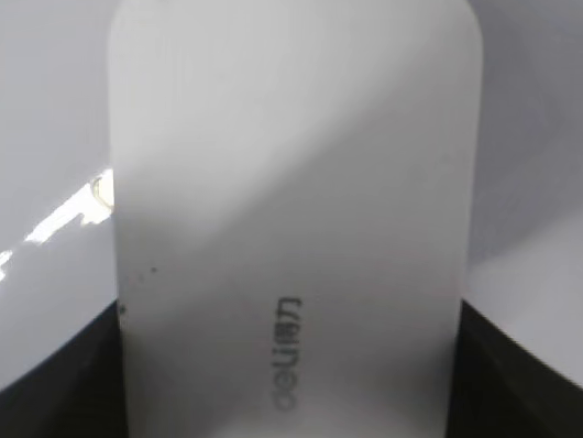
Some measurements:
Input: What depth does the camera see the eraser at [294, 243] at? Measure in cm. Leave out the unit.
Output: 9.2
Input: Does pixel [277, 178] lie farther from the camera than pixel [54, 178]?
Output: No
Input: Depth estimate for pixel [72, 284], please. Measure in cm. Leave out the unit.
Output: 17.2
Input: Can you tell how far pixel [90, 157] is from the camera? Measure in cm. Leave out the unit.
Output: 15.7
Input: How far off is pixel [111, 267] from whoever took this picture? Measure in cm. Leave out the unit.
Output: 16.9
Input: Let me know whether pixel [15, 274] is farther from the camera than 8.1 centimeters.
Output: Yes
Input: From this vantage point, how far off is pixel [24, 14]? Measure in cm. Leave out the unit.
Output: 14.4
